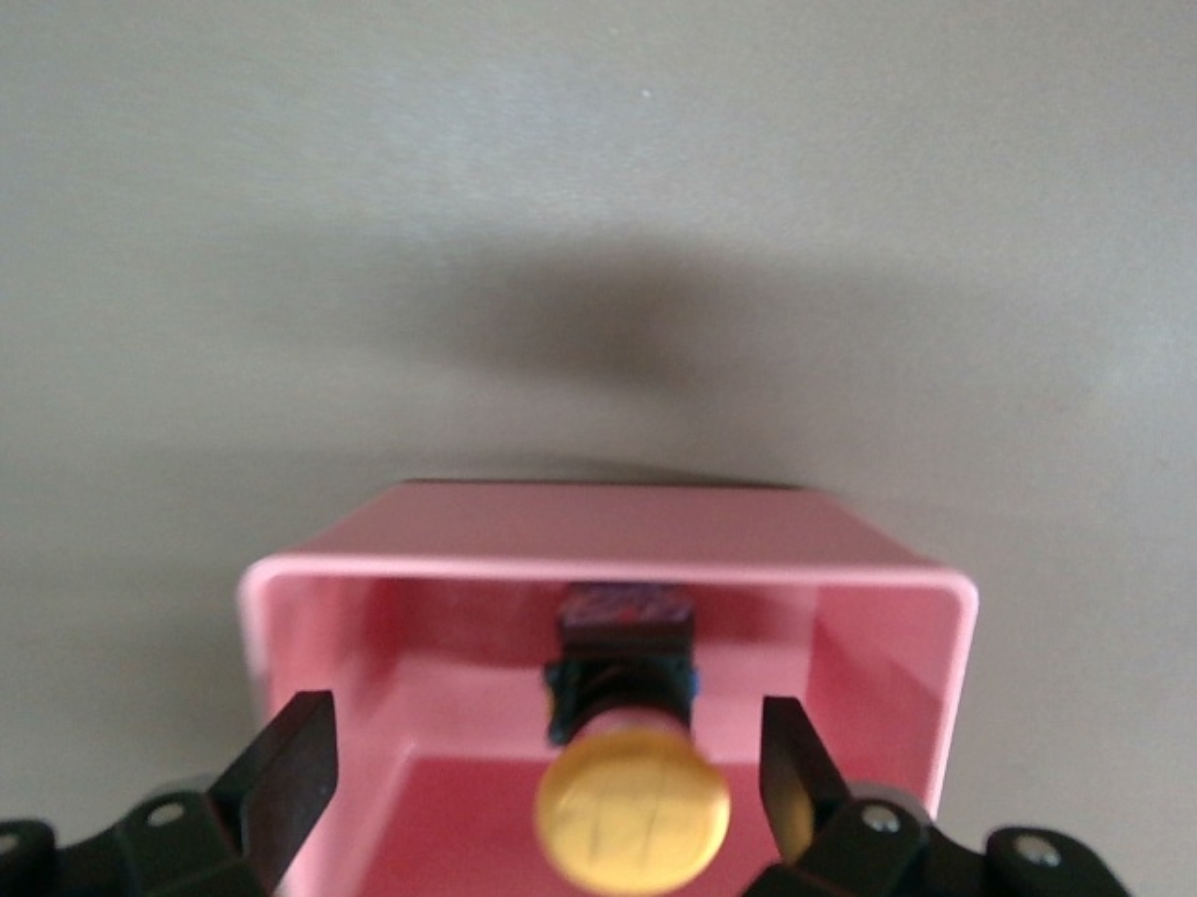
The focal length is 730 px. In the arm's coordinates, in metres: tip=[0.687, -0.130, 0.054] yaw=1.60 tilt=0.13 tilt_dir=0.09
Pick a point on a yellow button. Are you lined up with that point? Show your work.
Yellow button: at (631, 808)
Going straight down, the gripper lands at: (555, 714)
Error right in the picture: about 0.016 m
Error up in the picture: about -0.005 m
Picture right, in the arm's axes = (cos(yaw), sin(yaw)) = (cos(1.60), sin(1.60)) = (-0.029, 1.000)
Picture up, in the arm's axes = (-sin(yaw), cos(yaw)) = (-1.000, -0.029)
Move = error right * picture right + error up * picture up = 0.016 * (-0.029, 1.000) + (-0.005) * (-1.000, -0.029) = (0.005, 0.016) m
Goal = tip + move = (0.687, -0.130) + (0.005, 0.016) = (0.692, -0.114) m
Distance to move = sqrt(0.005^2 + 0.016^2) = 0.017 m
Lined up (within 0.02 m)? 0.017 < 0.02, so yes
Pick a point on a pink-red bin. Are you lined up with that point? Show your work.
Pink-red bin: at (618, 561)
Going straight down, the gripper lands at: (555, 714)
Error right in the picture: about 0.014 m
Error up in the picture: about 0.041 m
Picture right, in the arm's axes = (cos(yaw), sin(yaw)) = (cos(1.60), sin(1.60)) = (-0.029, 1.000)
Picture up, in the arm's axes = (-sin(yaw), cos(yaw)) = (-1.000, -0.029)
Move = error right * picture right + error up * picture up = 0.014 * (-0.029, 1.000) + 0.041 * (-1.000, -0.029) = (-0.041, 0.013) m
Goal = tip + move = (0.687, -0.130) + (-0.041, 0.013) = (0.646, -0.117) m
Distance to move = sqrt((-0.041)^2 + 0.013^2) = 0.043 m
Lined up (within 0.02 m)? 0.043 >= 0.02, so no
